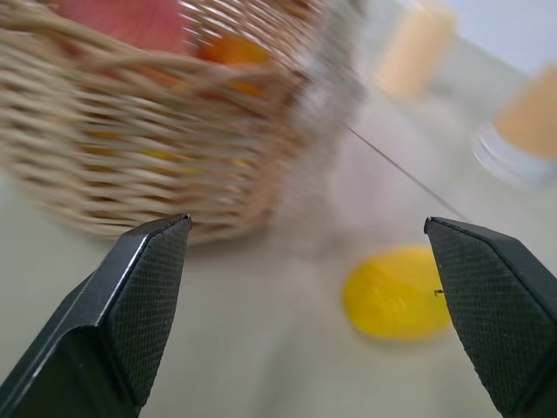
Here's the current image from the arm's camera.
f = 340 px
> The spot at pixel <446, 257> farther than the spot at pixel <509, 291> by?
2.6 centimeters
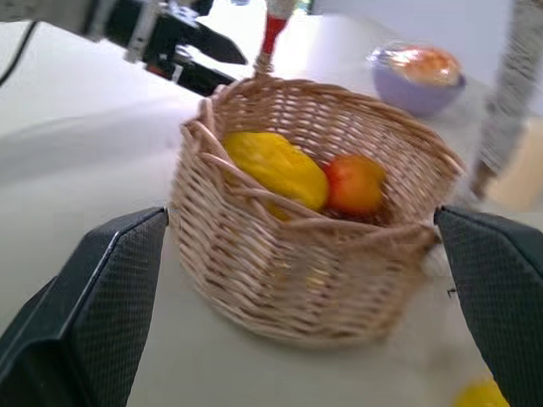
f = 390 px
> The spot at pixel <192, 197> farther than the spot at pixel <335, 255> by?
3.7 centimeters
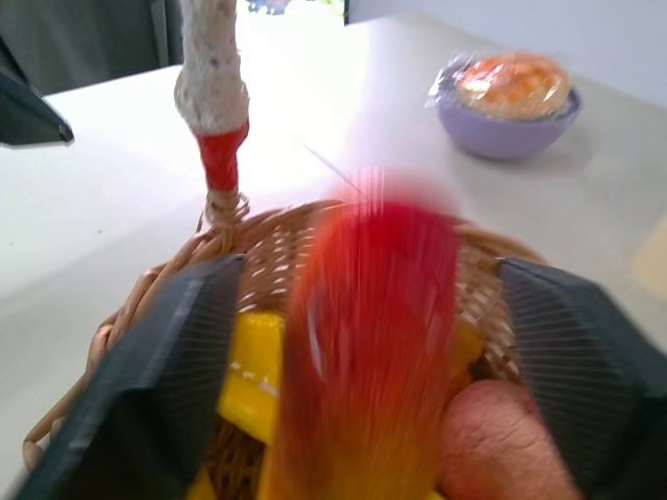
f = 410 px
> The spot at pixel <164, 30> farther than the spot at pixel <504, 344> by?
62.5 centimeters
